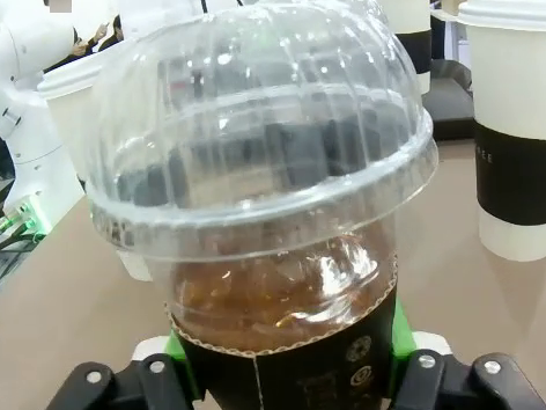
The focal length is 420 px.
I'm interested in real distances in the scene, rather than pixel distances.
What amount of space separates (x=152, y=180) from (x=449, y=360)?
3.38 inches

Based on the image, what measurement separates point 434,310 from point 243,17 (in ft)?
0.667

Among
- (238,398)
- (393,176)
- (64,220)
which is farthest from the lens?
(64,220)

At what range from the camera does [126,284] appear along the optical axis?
1.010ft

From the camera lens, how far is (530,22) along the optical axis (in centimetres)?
16.2

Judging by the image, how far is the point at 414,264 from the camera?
266mm

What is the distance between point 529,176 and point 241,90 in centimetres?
20.1

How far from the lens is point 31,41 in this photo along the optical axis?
0.576 m

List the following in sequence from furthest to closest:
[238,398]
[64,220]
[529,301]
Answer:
[64,220] > [529,301] > [238,398]

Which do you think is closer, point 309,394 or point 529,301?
point 309,394

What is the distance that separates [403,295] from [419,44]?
0.398m

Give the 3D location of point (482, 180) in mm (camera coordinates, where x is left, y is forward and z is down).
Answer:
(-133, 244, -15)

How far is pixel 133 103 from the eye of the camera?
8.3 cm

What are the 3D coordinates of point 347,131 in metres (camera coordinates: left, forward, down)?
(-0.014, 0.078, -0.014)

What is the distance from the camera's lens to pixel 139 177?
0.269 feet

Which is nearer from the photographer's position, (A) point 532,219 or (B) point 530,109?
(B) point 530,109

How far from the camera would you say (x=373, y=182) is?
3.09 inches

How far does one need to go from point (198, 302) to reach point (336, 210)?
39 millimetres

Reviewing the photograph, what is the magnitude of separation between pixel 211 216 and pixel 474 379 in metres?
0.073

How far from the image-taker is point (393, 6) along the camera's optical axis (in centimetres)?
48.8

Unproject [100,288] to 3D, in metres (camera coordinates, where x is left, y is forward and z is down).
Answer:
(0.136, 0.306, 0.066)

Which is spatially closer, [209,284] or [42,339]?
[209,284]

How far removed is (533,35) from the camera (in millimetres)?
165
